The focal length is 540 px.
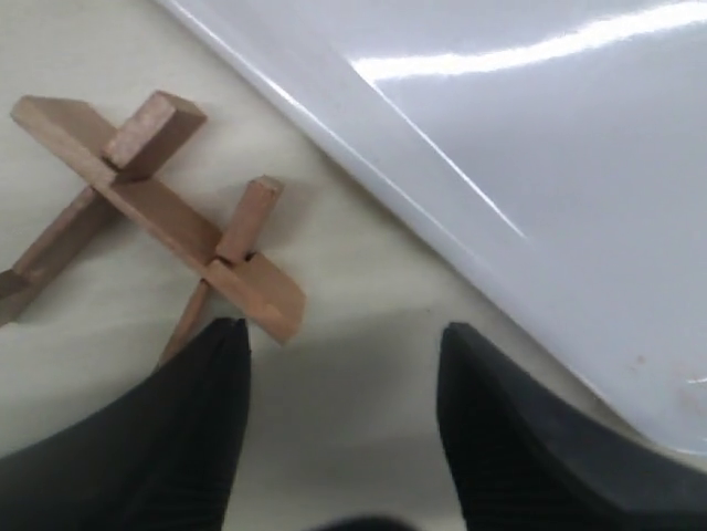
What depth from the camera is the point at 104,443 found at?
0.223ft

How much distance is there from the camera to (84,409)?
14.6cm

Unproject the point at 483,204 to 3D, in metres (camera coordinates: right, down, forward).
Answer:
(0.034, -0.009, 0.139)

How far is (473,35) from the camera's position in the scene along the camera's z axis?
0.134 m

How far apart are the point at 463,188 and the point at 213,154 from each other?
0.210 feet

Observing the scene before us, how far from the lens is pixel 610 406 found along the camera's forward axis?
146mm

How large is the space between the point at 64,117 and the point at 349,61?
66mm

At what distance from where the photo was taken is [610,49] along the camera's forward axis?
13.5 cm

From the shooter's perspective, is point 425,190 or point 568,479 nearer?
point 568,479

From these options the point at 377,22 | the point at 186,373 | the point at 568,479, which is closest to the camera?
the point at 568,479

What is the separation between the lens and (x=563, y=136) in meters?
0.138

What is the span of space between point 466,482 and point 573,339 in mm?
60

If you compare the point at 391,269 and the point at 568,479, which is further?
the point at 391,269

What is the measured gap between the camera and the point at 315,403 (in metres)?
0.146

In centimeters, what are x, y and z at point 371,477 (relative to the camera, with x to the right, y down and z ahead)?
(0.6, 6.4, 14.9)

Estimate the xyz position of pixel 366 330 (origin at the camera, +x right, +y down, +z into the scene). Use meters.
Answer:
(0.004, 0.024, 0.144)

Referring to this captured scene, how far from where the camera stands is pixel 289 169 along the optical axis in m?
0.138

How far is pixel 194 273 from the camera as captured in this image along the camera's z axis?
14.1cm

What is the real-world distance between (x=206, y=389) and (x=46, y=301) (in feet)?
0.255

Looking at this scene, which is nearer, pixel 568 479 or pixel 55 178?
pixel 568 479

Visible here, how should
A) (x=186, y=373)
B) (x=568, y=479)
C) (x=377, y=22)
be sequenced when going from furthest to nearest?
1. (x=377, y=22)
2. (x=186, y=373)
3. (x=568, y=479)

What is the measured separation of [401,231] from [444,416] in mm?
48
